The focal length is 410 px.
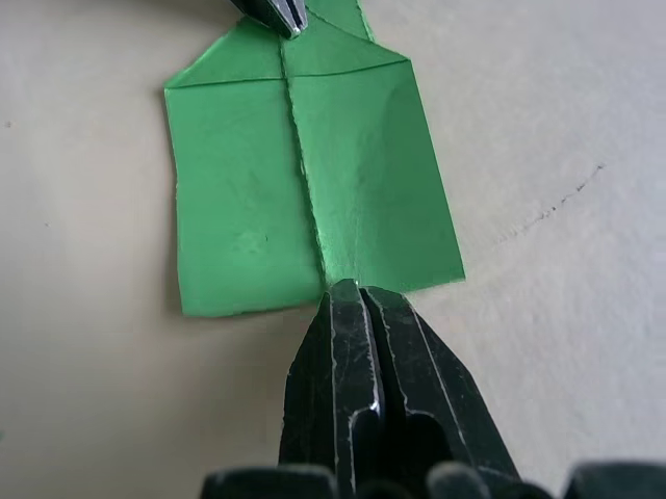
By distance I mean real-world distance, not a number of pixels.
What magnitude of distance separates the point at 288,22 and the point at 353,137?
45 mm

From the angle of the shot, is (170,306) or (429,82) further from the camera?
(429,82)

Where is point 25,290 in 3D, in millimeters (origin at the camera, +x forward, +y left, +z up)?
(107, 82, -11)

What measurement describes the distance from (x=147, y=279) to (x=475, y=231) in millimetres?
91

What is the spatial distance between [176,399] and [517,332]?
88 mm

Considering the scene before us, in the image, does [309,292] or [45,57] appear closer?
[309,292]

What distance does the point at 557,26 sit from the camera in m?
0.139

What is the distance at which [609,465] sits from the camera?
42 mm

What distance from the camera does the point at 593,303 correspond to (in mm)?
108

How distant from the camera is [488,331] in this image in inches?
4.16

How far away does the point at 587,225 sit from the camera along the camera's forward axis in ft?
0.381

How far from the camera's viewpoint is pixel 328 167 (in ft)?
0.391

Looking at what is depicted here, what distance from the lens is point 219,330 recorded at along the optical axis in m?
0.104

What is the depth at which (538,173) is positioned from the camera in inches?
4.77

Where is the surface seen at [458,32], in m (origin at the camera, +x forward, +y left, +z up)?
(0.138, -0.043, 0.074)

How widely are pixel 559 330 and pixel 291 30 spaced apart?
0.120 m

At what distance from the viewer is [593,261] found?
0.368ft

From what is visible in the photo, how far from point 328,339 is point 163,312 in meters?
0.056

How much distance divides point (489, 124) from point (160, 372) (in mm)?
118

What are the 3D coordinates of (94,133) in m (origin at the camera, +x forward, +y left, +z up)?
(0.123, 0.073, 0.035)
